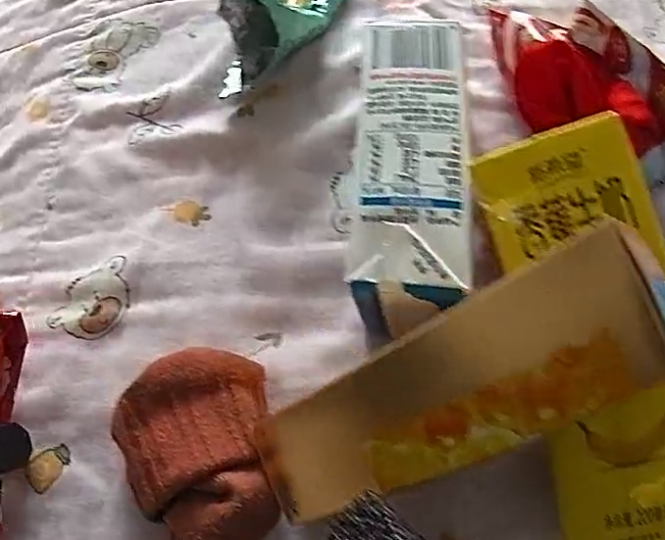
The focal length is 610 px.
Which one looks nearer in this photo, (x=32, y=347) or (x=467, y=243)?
(x=467, y=243)

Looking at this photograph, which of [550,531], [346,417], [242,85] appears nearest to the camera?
[346,417]

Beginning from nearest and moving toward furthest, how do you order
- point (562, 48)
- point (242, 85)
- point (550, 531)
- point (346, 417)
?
point (346, 417) → point (550, 531) → point (562, 48) → point (242, 85)

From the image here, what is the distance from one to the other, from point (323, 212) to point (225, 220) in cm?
4.2

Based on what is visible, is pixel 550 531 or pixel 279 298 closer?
pixel 550 531

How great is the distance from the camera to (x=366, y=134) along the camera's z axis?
199 millimetres

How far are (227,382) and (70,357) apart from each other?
0.087m

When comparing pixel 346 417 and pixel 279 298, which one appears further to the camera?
pixel 279 298

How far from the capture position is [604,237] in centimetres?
11.6

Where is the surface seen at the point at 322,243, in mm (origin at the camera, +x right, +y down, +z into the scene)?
(-4, -11, 241)

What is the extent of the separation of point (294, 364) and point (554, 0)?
0.235m

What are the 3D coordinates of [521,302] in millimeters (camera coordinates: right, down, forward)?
(42, 6, 129)

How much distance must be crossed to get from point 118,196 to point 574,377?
21.7 centimetres

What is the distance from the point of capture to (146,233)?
25.5 centimetres

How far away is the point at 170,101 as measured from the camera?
286 millimetres

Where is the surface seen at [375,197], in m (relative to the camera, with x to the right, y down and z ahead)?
(0.014, -0.023, 0.188)

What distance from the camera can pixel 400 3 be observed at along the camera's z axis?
0.961 ft

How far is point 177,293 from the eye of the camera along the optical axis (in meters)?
0.240

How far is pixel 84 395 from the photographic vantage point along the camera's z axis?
0.227 m

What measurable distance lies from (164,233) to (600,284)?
0.188 metres

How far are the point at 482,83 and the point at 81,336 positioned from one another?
21.1cm

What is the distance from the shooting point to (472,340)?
0.451 feet

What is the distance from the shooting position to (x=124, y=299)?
24.2cm
